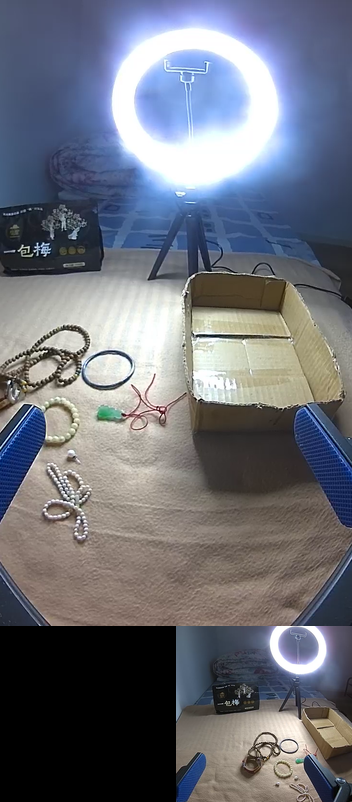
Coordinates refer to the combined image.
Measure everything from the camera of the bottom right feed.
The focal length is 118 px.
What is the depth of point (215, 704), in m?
0.570
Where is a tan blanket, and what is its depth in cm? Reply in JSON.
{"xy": [218, 738], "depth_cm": 45.4}
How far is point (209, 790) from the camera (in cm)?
27.2
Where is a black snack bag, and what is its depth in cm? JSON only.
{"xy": [236, 698], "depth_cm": 58.6}
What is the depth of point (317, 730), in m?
0.369
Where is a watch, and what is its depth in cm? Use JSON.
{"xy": [252, 765], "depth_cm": 34.5}
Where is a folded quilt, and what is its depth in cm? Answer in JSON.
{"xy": [243, 664], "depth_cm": 113.6}
